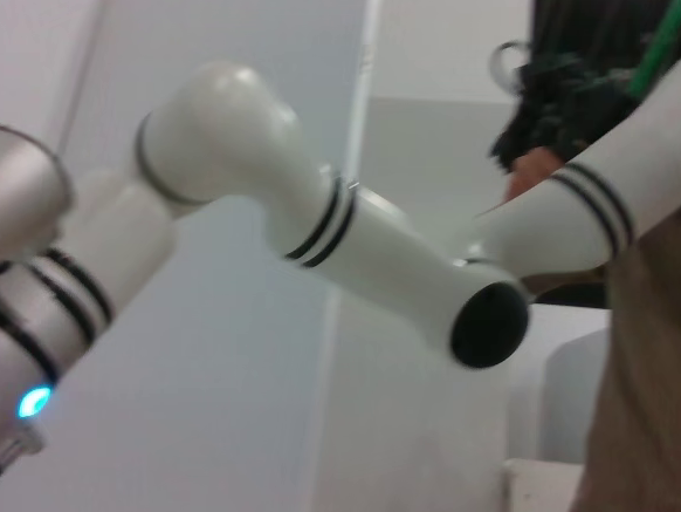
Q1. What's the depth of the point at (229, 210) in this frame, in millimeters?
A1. It's 896mm away.

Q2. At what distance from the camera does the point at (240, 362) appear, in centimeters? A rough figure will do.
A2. Roughly 84cm.

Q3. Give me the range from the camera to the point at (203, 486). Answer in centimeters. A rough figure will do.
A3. About 80cm from the camera.

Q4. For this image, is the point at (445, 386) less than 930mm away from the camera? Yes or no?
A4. no

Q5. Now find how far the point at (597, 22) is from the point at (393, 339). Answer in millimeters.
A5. Straight line: 3353mm.

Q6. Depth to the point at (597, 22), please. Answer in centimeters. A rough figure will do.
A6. 436cm from the camera.

